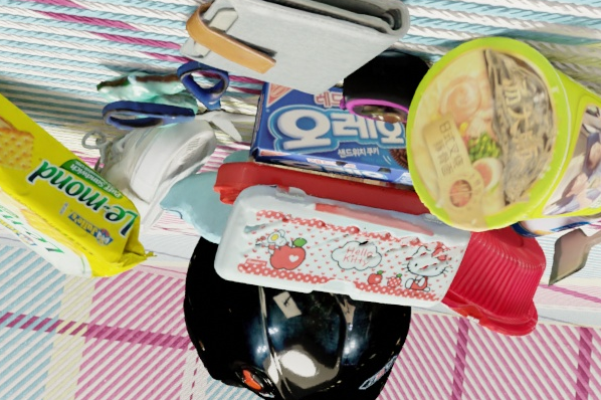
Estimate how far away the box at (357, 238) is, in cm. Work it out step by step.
Edges: (223, 228), (458, 267)
True size ≈ 18.6 cm
Size in the image = √((458 - 223)² + (267 - 228)²) = 238 px
Focal length ≈ 920 px
Distance from the camera = focal length × true size / size in the image = 920 × 18.6 / 238 = 71.9 cm
